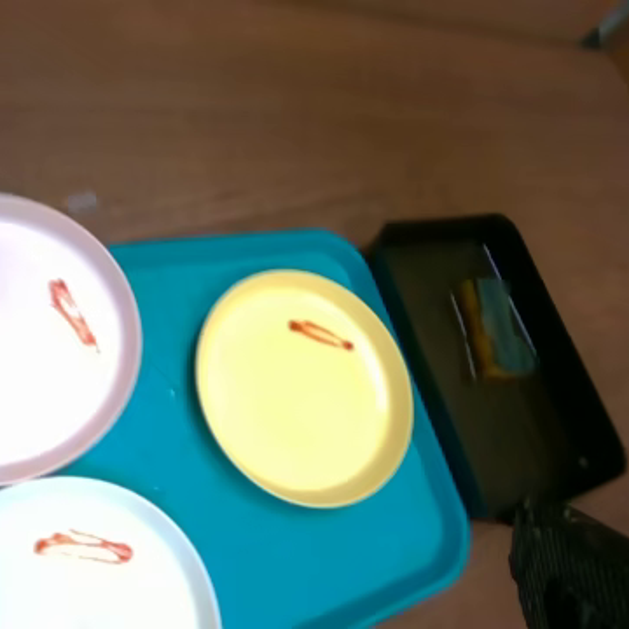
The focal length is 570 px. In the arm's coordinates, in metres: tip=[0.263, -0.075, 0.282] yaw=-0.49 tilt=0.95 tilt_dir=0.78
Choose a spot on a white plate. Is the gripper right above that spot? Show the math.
White plate: pixel (23, 587)
Where the gripper would land: (48, 555)
Gap right in the picture: about -0.012 m
Gap up in the picture: about -0.018 m
Picture right, in the arm's axes = (cos(yaw), sin(yaw)) = (cos(-0.49), sin(-0.49)) = (0.882, -0.471)
Picture up, in the arm's axes = (-sin(yaw), cos(yaw)) = (0.471, 0.882)
Move = gap right * picture right + gap up * picture up = -0.012 * (0.882, -0.471) + (-0.018) * (0.471, 0.882) = (-0.019, -0.010) m
Target = tip + move = (0.263, -0.075) + (-0.019, -0.010) = (0.244, -0.085) m
Length of the move = sqrt((-0.019)^2 + (-0.010)^2) = 0.021 m
Lined up (within 0.02 m)? 0.021 >= 0.02, so no
